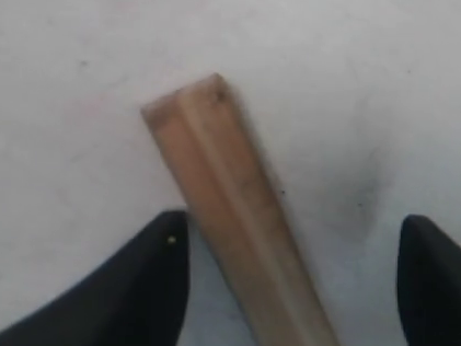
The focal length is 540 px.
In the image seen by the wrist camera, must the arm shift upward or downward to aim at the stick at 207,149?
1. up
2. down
1
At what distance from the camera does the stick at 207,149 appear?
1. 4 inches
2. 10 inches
1
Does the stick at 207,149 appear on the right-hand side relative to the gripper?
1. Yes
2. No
2
